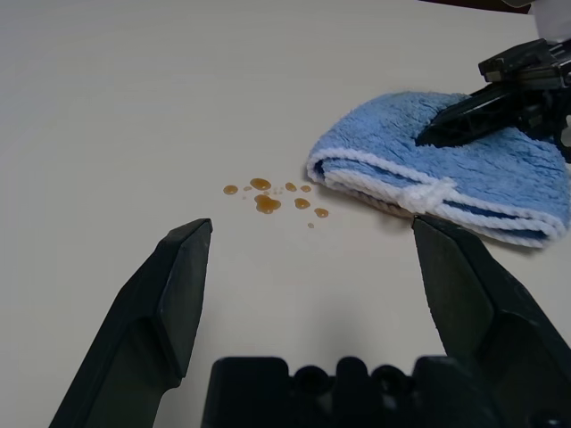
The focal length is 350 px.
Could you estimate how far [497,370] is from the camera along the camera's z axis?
8.3cm

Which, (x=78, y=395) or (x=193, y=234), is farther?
(x=193, y=234)

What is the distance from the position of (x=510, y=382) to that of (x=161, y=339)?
3.15 inches

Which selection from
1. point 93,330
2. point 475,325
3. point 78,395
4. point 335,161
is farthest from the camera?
point 335,161

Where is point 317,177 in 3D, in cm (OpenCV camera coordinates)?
(2.4, -2.8, 28.1)

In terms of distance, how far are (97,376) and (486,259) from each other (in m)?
0.09

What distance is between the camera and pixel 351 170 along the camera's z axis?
257mm

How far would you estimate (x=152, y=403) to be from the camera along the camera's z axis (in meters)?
0.08

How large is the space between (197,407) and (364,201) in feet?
0.60

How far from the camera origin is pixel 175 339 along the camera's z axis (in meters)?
0.09

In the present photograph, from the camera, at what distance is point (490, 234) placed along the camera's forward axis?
24.7 centimetres

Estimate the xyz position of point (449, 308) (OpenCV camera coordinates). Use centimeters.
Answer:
(4.6, 2.7, 10.0)

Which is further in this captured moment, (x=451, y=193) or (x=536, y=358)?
(x=451, y=193)

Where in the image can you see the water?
[268, 203]

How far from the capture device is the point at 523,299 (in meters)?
0.08

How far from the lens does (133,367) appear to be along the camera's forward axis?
0.249 feet

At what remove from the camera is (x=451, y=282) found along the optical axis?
10.0 centimetres

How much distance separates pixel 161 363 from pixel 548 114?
30.3 centimetres
